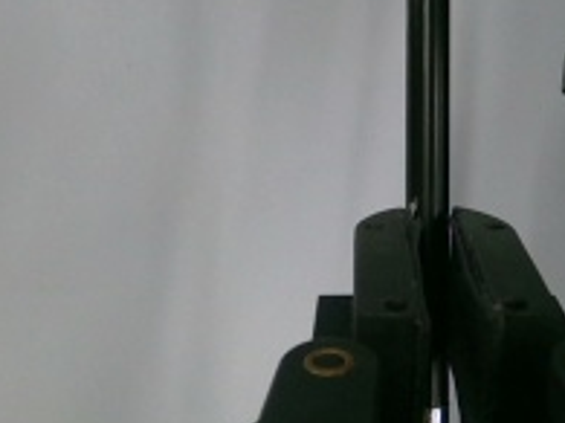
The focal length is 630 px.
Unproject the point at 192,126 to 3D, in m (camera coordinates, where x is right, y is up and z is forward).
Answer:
(-0.029, 0.029, 0.219)

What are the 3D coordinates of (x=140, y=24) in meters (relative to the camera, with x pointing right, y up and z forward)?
(-0.048, 0.065, 0.229)

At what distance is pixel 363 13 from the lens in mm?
223

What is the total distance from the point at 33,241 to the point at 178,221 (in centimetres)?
4.7

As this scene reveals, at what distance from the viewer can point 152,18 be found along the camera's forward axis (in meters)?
0.229

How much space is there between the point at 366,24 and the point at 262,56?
3.9 centimetres

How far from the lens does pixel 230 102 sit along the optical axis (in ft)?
0.722

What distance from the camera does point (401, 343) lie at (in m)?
0.068

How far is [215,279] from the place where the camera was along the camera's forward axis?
0.207 m

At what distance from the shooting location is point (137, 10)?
0.755ft

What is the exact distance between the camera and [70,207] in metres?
0.216

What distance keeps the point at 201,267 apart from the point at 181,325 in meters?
0.019

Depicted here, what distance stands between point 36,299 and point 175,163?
0.061 m

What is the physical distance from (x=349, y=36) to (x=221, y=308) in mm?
104

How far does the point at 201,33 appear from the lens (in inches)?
8.91

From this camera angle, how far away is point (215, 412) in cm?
19.8

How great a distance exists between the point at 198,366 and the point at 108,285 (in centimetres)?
3.9

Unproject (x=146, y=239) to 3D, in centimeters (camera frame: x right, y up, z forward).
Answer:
(-4.3, -0.9, 21.2)
